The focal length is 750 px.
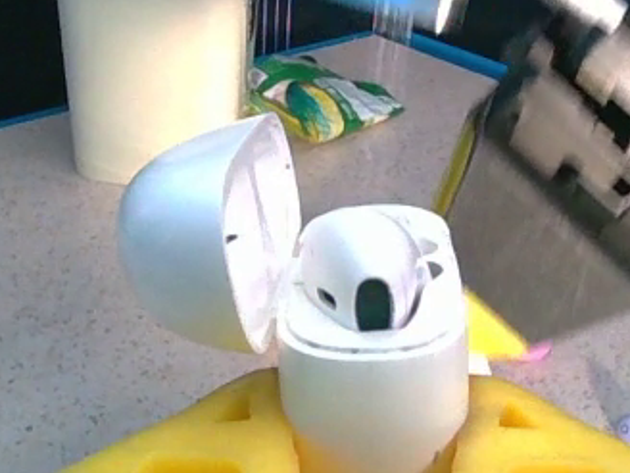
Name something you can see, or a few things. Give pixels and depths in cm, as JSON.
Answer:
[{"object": "white charging case", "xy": [365, 395], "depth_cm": 7.8}]

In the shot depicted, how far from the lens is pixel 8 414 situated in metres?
0.370

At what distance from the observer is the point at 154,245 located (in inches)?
3.39

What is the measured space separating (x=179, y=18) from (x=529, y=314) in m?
0.361

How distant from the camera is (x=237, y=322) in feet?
0.285

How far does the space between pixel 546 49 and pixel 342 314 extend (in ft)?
0.456

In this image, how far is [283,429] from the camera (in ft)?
0.276

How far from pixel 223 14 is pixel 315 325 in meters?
0.436

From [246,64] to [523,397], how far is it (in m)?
0.478

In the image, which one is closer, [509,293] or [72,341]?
[509,293]

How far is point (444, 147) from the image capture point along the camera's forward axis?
0.650 meters

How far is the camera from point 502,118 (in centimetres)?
17.7

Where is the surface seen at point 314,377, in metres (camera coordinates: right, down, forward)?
(0.000, 0.014, 0.079)

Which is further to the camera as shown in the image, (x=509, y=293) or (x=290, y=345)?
(x=509, y=293)

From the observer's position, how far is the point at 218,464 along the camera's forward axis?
79mm

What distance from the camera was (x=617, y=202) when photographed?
7.03 inches

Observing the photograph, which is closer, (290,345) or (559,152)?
(290,345)

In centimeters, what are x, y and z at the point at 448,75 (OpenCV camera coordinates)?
(14.7, -17.7, 80.5)
